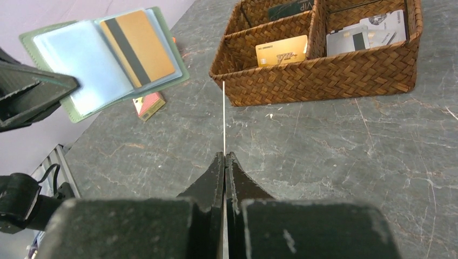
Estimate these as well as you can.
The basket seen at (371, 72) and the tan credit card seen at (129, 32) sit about 28.6 cm from each other.
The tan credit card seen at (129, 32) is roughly 5.5 cm across.
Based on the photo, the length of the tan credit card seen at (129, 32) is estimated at 8.4 cm.
